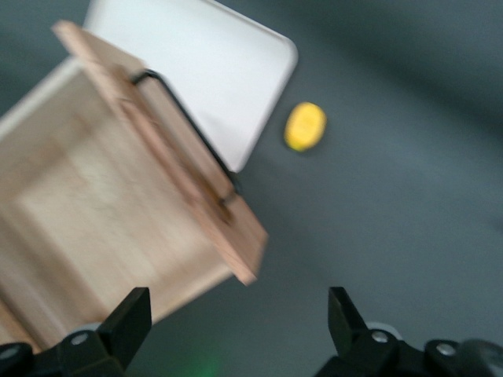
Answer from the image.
<question>From the wrist camera, does the drawer at column 103, row 212 show up left or right of the gripper?</question>
<answer>left</answer>
